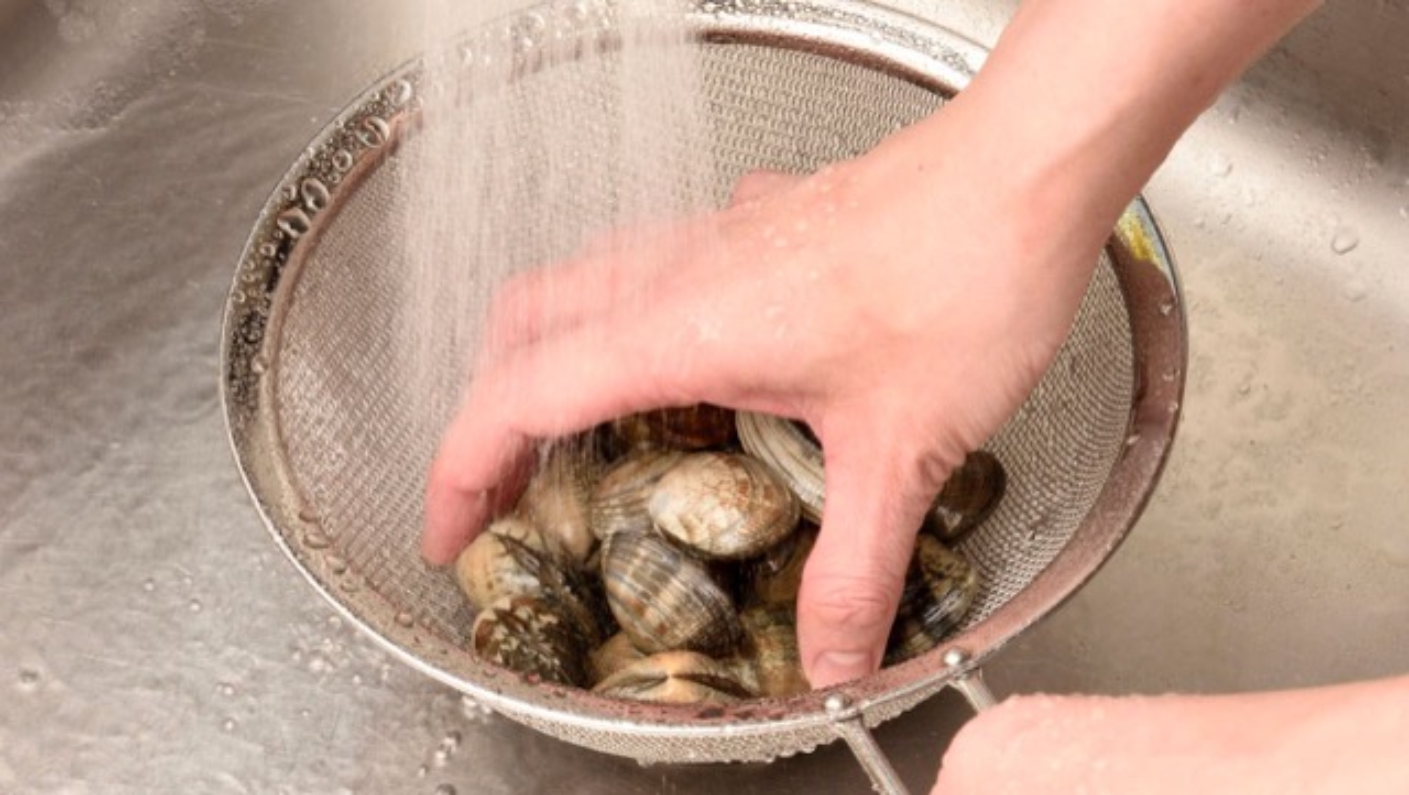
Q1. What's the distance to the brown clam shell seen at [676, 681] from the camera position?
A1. 52.6 centimeters.

